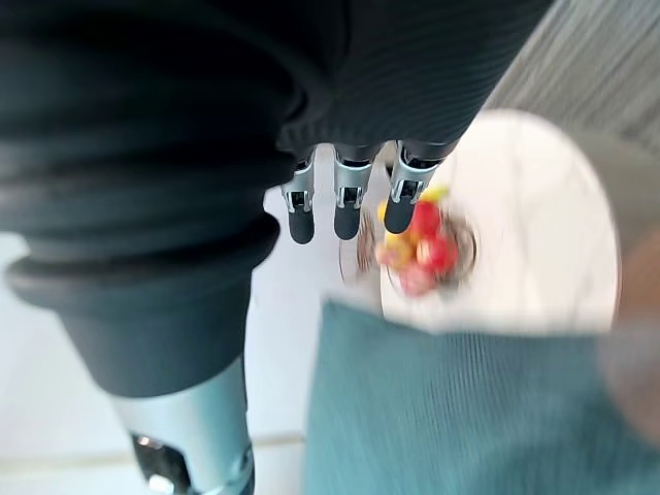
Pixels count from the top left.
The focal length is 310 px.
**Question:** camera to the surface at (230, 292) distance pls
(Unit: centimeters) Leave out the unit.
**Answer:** 6.2

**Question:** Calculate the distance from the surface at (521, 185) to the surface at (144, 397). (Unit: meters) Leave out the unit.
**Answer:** 0.521

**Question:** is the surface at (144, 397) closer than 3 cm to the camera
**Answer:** No

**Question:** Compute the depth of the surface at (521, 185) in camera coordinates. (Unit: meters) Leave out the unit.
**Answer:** 0.449

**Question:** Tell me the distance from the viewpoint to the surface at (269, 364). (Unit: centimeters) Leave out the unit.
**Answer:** 80.5

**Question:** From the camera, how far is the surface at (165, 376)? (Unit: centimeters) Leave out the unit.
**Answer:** 6.1

